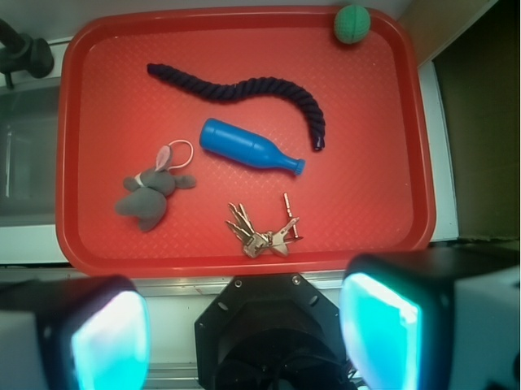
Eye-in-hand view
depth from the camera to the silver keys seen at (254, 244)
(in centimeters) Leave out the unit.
28.1

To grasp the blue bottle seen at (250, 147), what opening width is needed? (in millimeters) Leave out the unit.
32

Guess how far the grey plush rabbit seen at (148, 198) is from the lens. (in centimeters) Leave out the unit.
27.2

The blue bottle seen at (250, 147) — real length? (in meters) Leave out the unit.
0.111

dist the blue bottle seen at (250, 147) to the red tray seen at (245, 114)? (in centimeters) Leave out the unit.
5.5

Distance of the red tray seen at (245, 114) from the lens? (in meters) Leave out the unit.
0.303

